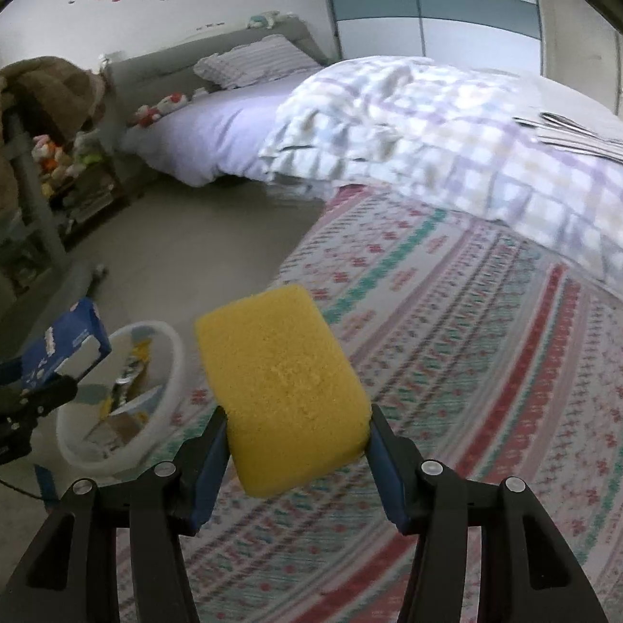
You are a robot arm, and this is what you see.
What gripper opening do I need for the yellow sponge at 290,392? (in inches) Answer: 2.1 in
